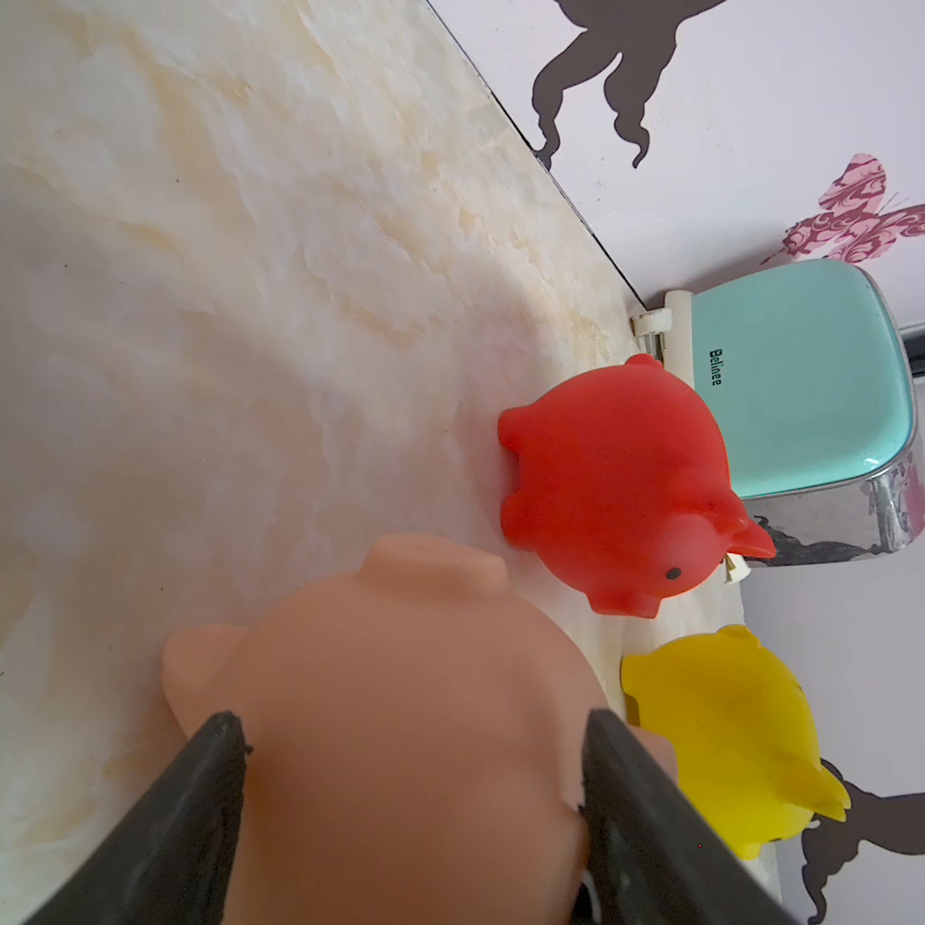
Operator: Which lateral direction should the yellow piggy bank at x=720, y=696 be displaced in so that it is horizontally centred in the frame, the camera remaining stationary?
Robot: Left
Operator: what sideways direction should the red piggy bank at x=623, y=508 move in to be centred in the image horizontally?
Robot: Left
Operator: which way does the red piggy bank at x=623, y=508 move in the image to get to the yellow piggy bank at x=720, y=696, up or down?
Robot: Down
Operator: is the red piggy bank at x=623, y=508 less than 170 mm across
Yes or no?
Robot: Yes
